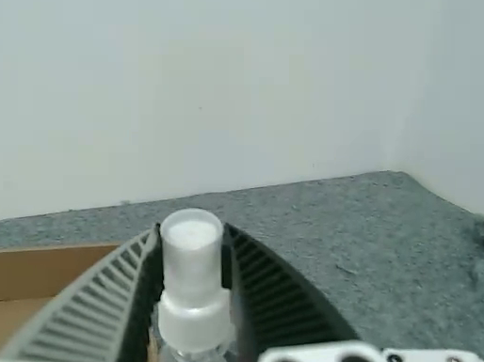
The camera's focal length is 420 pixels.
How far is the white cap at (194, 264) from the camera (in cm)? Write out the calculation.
Real size ≈ 4.9 cm
Edge pixels: (194, 209), (194, 352)
Size in pixels = 352 - 209 = 143 px
Distance = focal length * real size / size in pixels = 420 * 4.9 / 143 = 14.4 cm
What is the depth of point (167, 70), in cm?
55.7
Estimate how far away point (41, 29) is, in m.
0.483
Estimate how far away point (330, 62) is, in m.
0.671
